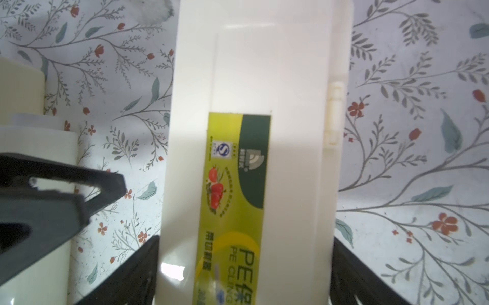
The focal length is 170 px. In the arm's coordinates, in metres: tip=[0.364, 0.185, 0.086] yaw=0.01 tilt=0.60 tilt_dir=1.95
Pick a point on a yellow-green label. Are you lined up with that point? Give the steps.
Yellow-green label: at (238, 134)
Going straight down, the gripper lands at: (243, 246)
Error right in the image ≈ 0.002 m
Error up in the image ≈ 0.056 m
Image right, in the arm's axes = (cos(yaw), sin(yaw)) = (cos(0.01), sin(0.01)) = (1.000, 0.010)
Image up, in the arm's axes = (-sin(yaw), cos(yaw)) = (-0.010, 1.000)
Move = error right * image right + error up * image up = 0.002 * (1.000, 0.010) + 0.056 * (-0.010, 1.000) = (0.001, 0.056) m
Goal = tip + move = (0.364, 0.185) + (0.001, 0.056) = (0.365, 0.241) m
Distance to move = sqrt(0.001^2 + 0.056^2) = 0.056 m
Lined up (within 0.02 m)? 0.056 >= 0.02, so no
